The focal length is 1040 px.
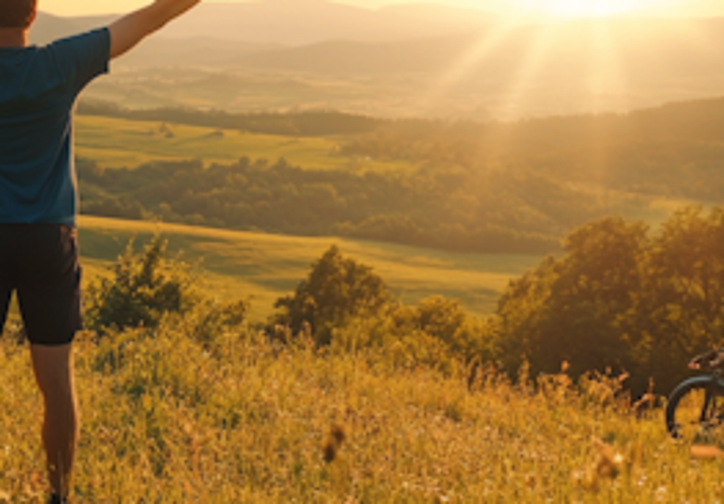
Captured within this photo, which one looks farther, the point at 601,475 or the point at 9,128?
the point at 9,128

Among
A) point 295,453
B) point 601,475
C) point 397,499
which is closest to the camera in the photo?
point 601,475

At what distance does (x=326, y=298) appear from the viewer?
49.0 m

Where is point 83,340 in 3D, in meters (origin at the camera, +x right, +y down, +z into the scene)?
(-2.99, 0.96, 10.97)

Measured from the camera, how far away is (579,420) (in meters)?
10.1

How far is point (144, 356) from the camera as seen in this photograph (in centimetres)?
958

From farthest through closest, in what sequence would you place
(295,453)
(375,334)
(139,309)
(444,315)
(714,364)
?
(444,315)
(375,334)
(139,309)
(714,364)
(295,453)

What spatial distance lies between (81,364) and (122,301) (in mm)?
19023

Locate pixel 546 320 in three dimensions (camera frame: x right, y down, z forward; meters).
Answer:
(7.51, 2.85, 46.69)

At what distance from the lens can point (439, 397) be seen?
10355 mm

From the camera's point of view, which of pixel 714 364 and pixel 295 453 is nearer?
pixel 295 453

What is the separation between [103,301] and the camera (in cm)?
2915

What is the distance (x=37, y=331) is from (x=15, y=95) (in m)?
1.16

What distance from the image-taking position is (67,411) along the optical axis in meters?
5.14

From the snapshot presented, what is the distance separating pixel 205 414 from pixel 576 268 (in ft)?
137

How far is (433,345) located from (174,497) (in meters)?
39.5

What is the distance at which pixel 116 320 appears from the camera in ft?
90.0

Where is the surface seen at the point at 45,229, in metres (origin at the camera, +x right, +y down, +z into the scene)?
(-1.50, -0.10, 4.77)

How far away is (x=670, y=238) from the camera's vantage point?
47.7 metres

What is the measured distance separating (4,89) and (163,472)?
2585 mm

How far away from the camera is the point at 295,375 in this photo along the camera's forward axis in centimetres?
991

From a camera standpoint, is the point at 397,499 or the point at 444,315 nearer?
the point at 397,499

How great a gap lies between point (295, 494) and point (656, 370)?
39.9 m
